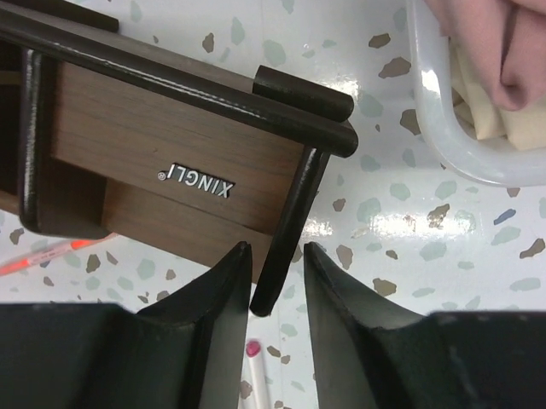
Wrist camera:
> How much distance separates the camera from the white bin at (x=435, y=128), in cm?
13.2
> I want to know how far the dark brown wooden desk organiser at (x=170, y=145) is from the surface at (x=305, y=84). Give it in cm.
5.3
> Is the separation between the surface at (x=309, y=386) and the camera under 16 centimetres?
no
> Quick one: depth of the dark brown wooden desk organiser at (x=170, y=145), in cm?
12.1
> What depth does the camera see the surface at (x=487, y=122) at, in cm?
13.2
